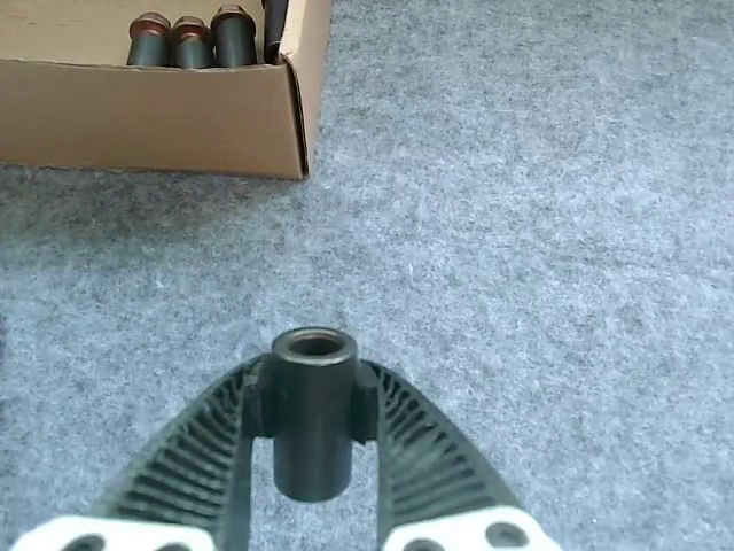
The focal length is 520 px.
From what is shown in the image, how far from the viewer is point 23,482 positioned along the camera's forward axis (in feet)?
0.58

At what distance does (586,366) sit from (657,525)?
2.13 inches

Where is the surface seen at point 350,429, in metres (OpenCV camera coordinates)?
(-0.006, 0.035, 0.118)

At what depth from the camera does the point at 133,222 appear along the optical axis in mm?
217

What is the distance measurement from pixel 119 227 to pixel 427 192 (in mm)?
129

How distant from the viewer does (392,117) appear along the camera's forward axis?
0.749 feet

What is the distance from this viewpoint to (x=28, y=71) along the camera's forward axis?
15.9 cm

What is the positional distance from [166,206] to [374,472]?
0.14 m

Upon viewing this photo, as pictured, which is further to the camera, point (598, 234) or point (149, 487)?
point (598, 234)

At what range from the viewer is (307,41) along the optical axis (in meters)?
0.18

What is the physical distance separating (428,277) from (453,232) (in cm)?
2.2

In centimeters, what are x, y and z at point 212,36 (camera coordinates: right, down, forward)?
(-7.1, -10.4, 22.7)

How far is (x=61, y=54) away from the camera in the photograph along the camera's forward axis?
0.826ft

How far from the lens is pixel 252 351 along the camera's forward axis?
0.635ft

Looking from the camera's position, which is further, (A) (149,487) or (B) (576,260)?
(B) (576,260)

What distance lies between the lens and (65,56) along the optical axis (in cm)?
25.1

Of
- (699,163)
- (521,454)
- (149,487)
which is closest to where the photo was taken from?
(149,487)
